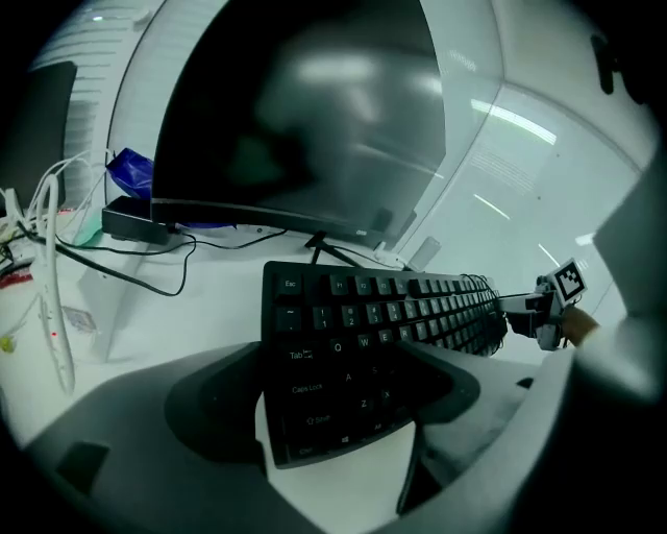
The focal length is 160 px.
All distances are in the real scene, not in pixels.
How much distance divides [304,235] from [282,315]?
35.7cm

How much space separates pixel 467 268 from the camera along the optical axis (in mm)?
738

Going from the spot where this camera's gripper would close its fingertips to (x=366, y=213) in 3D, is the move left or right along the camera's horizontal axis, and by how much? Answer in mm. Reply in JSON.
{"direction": "right", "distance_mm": 52}

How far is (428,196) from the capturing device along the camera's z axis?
755 millimetres

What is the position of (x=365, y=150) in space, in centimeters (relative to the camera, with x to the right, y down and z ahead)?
(4.0, -14.7, 17.0)

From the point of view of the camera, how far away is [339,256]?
0.397 meters

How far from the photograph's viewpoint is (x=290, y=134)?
4.01 inches

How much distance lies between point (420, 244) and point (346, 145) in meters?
0.951

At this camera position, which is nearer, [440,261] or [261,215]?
[261,215]

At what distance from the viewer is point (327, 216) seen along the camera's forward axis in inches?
8.10

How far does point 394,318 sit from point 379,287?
0.088ft

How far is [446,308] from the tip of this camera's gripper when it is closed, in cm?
10.7

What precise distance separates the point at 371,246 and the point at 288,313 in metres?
0.623

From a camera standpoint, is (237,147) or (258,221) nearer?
(237,147)

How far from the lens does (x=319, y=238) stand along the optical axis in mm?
370

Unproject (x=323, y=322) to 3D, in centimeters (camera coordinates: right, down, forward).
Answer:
(-0.6, 3.7, 10.0)

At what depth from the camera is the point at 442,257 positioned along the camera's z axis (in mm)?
836

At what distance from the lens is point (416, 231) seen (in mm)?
944

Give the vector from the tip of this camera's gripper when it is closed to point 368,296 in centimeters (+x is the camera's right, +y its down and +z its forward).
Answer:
(1.8, -3.1, 0.5)

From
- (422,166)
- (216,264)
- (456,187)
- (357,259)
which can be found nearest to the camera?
(216,264)

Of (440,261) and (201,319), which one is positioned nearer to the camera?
(201,319)

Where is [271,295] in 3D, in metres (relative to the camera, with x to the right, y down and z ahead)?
(-0.041, 0.019, 0.100)

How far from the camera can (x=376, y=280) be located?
0.120 meters

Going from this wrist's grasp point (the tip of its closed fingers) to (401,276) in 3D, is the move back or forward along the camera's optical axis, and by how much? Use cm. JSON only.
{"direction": "forward", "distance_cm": 2.1}

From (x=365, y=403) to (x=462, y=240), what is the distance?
1020 millimetres

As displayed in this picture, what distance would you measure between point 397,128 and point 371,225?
188 millimetres

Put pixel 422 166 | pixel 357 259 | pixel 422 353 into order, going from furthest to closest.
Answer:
pixel 357 259 > pixel 422 166 > pixel 422 353
